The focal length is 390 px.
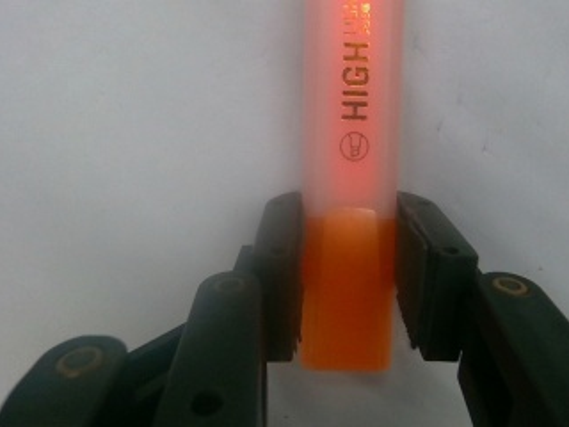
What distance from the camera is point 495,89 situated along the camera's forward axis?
10.7 cm

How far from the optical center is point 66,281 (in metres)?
0.117

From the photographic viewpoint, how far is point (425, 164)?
0.109 m

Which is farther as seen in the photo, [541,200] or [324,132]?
[541,200]

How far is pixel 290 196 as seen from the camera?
107 mm

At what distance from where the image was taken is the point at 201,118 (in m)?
0.114

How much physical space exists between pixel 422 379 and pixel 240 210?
0.239 feet

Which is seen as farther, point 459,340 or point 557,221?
point 557,221

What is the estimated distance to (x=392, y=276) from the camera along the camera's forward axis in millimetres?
87

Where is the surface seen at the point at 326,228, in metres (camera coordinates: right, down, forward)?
(0.010, 0.003, 0.086)

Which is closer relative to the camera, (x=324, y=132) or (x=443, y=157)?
(x=324, y=132)

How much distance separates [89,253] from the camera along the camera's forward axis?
0.383 feet

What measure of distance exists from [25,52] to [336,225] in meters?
0.104

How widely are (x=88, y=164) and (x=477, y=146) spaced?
4.44 inches

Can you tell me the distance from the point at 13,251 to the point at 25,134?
3.4 cm

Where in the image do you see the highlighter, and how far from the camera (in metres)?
[352,134], 0.085 metres

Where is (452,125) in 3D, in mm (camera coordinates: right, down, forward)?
(49, -26, 108)

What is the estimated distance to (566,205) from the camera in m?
0.106
